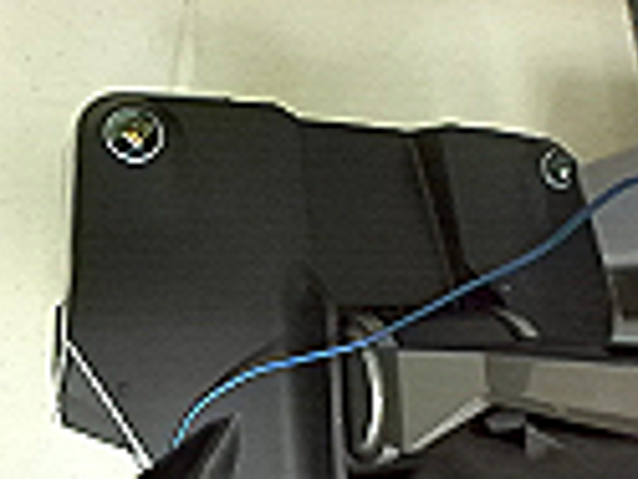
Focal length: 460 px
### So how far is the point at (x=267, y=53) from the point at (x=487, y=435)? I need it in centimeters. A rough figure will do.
74 centimeters or so.

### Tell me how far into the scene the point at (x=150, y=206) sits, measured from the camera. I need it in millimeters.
About 436 millimeters.

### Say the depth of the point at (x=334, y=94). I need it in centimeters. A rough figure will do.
The camera is 88 centimeters from the point at (x=334, y=94).

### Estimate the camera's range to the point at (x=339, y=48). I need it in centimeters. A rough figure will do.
About 91 centimeters.

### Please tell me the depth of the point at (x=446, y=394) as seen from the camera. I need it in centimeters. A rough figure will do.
Close to 34 centimeters.

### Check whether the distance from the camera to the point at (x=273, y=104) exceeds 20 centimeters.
Yes

